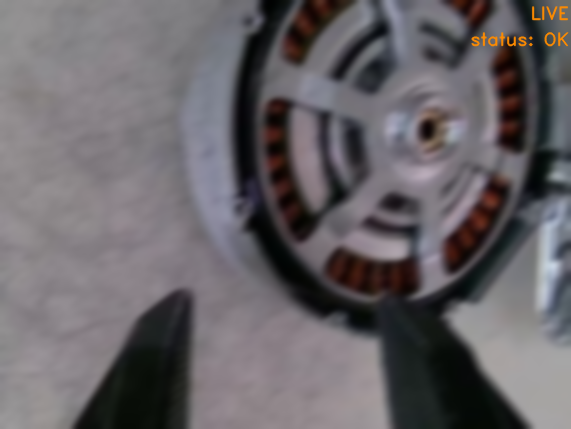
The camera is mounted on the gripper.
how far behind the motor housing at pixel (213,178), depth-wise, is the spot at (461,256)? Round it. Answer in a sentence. Measured from the camera, the spot at (461,256) sits behind the motor housing at pixel (213,178) by 3 cm.
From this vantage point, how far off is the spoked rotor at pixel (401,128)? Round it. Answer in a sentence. The range from the camera to the spoked rotor at pixel (401,128) is 13 cm.
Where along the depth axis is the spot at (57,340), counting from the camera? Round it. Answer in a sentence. The photo places the spot at (57,340) at a depth of 12 cm.
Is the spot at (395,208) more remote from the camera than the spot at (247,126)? Yes
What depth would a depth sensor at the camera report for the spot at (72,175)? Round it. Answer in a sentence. The photo places the spot at (72,175) at a depth of 12 cm.
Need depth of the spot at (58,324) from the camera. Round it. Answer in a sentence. The camera sees the spot at (58,324) at a depth of 12 cm.
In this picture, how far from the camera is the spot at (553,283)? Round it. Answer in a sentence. As far as I can tell, the spot at (553,283) is 17 cm from the camera.
